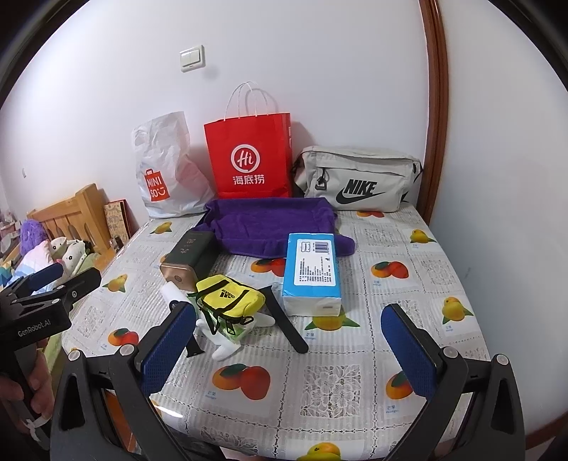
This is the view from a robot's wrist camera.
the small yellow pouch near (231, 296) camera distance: 31.7cm
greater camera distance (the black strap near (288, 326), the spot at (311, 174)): the spot at (311, 174)
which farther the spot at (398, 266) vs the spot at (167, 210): the spot at (167, 210)
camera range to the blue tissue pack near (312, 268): 35.5cm
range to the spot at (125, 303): 36.1cm
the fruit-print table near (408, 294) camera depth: 35.9cm
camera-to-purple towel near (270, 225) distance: 57.0cm
